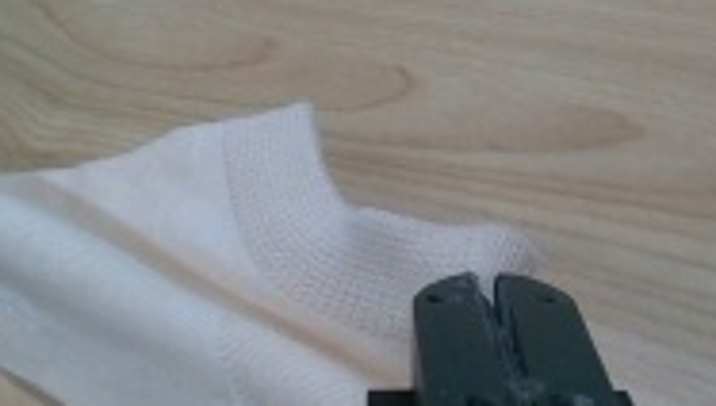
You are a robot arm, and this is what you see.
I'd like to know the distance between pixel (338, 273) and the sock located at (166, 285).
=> about 3.7 centimetres
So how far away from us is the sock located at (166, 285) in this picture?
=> about 15.2 centimetres
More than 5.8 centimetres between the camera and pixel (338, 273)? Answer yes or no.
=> yes
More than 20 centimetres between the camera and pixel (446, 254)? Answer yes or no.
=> no
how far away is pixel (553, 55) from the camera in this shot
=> about 17.5 centimetres
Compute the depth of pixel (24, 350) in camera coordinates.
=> about 17.4 centimetres
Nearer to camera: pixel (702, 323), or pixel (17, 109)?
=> pixel (702, 323)
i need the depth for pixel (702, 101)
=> about 15.4 centimetres
